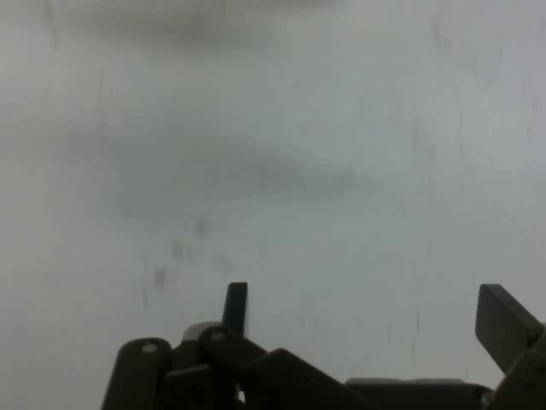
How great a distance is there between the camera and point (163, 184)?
0.401 meters

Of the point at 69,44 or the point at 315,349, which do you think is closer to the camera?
the point at 315,349

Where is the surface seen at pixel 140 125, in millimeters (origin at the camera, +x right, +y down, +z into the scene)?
(-105, -63, 410)

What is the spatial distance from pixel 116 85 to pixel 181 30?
2.72 inches

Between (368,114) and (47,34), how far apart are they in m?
0.269

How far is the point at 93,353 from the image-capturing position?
0.380 m

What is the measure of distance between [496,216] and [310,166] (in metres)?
0.143

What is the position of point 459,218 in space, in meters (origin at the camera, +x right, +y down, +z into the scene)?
(0.138, 0.010, 0.387)

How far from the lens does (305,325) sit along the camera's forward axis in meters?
0.377

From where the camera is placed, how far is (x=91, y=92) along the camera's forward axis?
1.365 feet

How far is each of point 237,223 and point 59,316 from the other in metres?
0.148

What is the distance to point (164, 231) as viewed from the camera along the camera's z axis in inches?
15.51

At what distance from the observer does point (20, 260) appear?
395 mm

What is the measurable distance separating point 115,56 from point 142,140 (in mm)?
74

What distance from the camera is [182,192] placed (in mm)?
399

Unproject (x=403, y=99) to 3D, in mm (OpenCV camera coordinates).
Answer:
(101, -82, 404)

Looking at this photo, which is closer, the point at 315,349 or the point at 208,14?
the point at 315,349

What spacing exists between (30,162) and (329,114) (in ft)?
0.780

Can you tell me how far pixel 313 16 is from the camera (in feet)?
1.373

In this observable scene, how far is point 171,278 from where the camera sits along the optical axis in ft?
1.271
